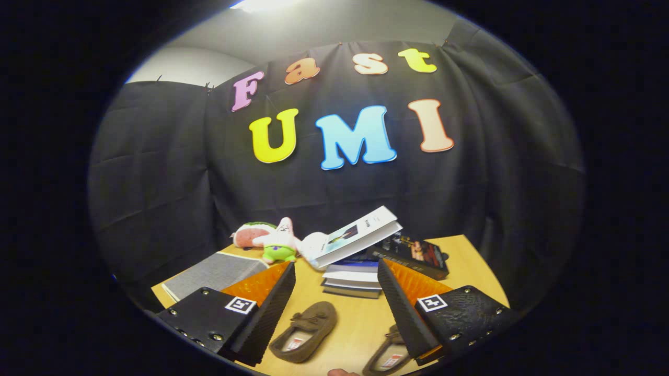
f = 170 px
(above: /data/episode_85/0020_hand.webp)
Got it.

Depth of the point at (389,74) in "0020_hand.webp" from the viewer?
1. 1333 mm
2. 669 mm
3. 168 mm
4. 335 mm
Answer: 2.
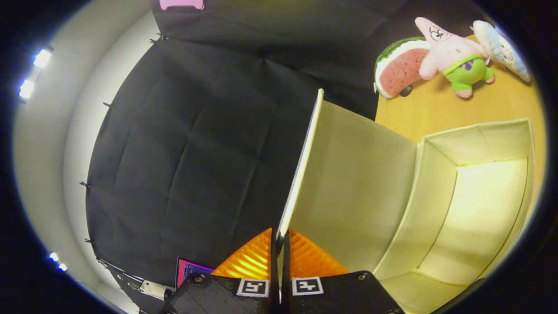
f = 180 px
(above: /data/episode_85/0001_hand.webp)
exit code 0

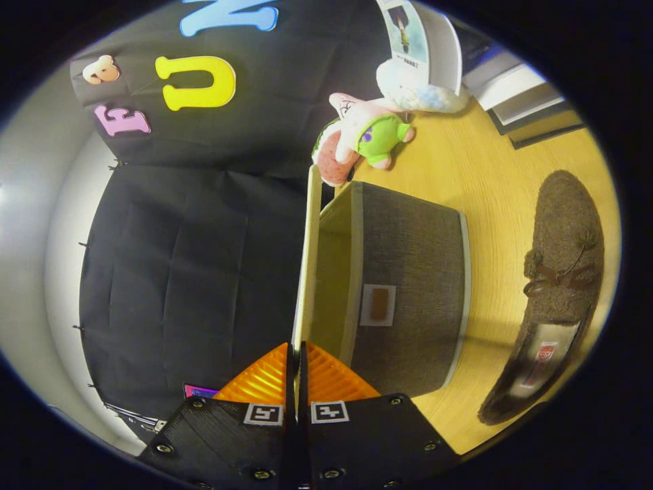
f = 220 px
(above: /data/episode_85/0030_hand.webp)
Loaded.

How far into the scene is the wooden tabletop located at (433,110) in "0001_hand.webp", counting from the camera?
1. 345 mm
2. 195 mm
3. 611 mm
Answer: 1.
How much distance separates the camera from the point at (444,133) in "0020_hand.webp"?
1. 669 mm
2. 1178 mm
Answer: 1.
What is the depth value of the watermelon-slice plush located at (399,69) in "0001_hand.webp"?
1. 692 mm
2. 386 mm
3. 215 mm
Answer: 2.
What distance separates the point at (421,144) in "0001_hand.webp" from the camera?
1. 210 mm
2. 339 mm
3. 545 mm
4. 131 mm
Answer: 1.
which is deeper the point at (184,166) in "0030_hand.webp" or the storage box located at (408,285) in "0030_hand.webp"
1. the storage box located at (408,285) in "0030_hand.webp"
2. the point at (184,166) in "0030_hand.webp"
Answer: 2.
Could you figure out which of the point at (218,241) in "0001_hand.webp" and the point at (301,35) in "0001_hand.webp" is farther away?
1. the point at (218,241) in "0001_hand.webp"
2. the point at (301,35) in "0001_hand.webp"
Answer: 1.
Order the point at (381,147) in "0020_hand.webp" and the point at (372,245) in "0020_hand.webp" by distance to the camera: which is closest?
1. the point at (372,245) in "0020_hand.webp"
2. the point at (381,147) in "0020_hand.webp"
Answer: 1.
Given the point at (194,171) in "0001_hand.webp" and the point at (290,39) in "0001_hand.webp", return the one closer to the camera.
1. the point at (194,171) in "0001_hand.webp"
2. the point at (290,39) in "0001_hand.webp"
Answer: 2.
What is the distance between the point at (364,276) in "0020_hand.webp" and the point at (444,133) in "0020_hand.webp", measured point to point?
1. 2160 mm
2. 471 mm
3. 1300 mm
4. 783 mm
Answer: 4.
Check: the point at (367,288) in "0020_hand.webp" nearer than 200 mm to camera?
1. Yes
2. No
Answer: 2.
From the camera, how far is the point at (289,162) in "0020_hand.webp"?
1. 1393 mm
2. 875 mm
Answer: 2.
